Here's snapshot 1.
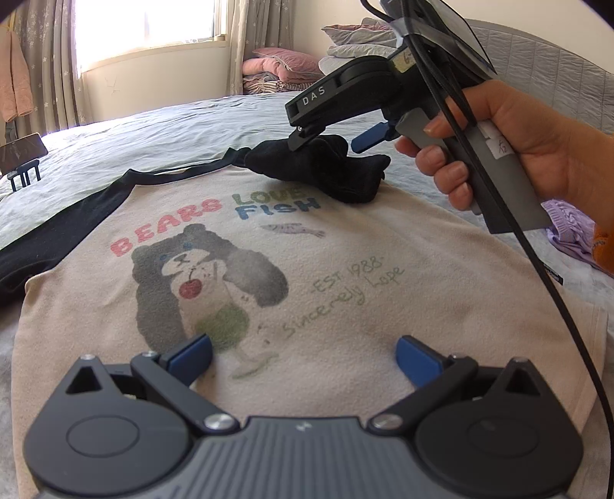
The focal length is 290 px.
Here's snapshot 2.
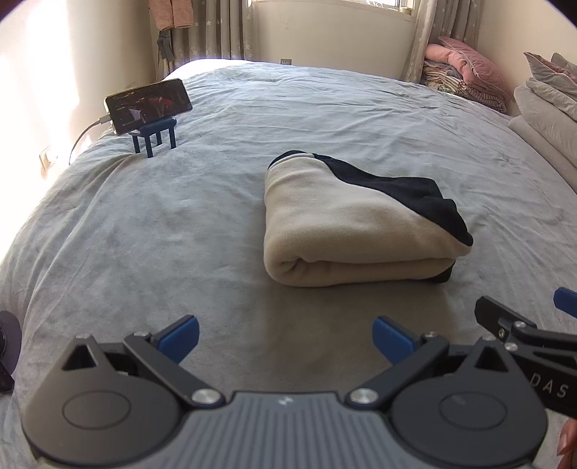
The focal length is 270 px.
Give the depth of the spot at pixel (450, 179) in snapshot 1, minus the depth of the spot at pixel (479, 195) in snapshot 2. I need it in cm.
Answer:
-21cm
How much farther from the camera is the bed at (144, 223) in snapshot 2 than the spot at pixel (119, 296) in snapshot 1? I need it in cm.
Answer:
12cm
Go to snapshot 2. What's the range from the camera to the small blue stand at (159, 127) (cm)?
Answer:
39cm
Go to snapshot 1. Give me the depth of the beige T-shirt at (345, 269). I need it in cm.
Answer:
19cm
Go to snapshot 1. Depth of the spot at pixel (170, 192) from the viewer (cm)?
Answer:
28cm
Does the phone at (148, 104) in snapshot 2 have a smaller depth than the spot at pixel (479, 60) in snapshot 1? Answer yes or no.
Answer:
No
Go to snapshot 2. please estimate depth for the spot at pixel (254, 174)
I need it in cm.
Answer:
35cm
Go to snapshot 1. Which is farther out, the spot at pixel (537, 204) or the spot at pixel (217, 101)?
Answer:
The spot at pixel (217, 101)
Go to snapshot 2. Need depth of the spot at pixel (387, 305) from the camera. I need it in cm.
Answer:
23cm
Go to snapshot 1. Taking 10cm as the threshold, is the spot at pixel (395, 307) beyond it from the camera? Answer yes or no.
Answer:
Yes
